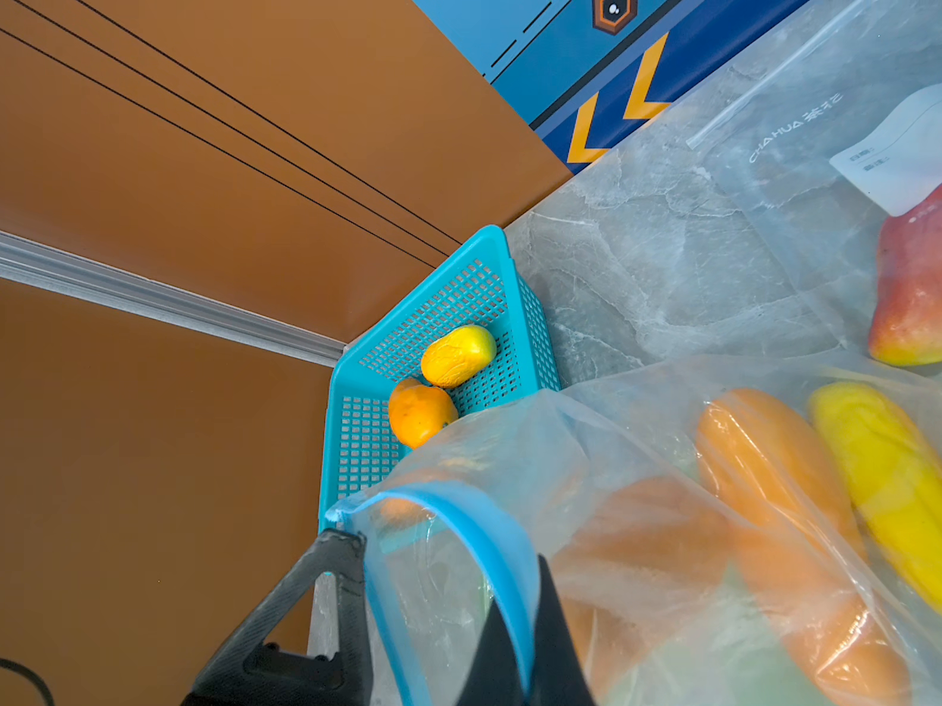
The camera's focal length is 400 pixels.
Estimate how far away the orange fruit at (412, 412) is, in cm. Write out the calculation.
Real span ~ 7.9 cm
Edges: (391, 428), (442, 390)
Apparent span = sqrt((442 - 391)**2 + (428 - 390)**2) = 64 px
Depth = focal length * real span / apparent span = 400 * 7.9 / 64 = 49.4 cm
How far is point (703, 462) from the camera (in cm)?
25.1
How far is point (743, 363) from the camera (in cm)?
31.6
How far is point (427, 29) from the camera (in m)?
0.384
